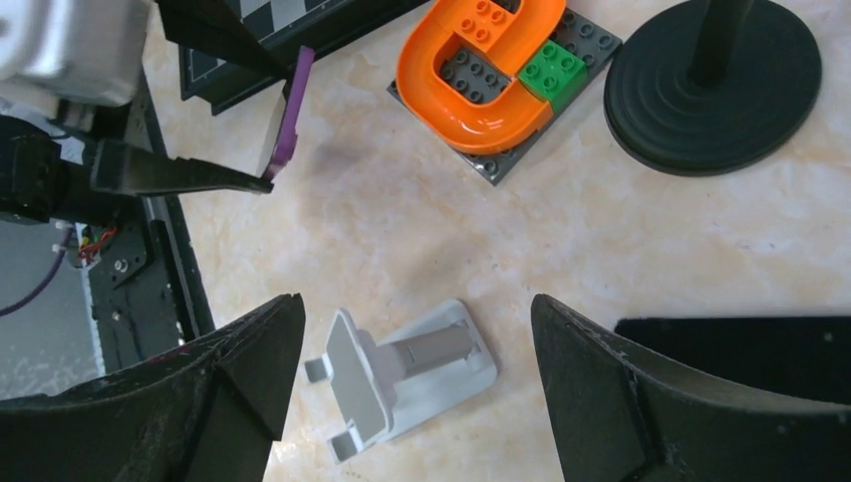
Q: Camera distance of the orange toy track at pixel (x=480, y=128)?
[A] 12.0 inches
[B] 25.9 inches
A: [A]
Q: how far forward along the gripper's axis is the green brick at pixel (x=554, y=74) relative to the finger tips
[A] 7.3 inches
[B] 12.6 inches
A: [A]
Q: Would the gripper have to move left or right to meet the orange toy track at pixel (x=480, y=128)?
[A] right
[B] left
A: [A]
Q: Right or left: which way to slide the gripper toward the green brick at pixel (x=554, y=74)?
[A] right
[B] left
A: [A]
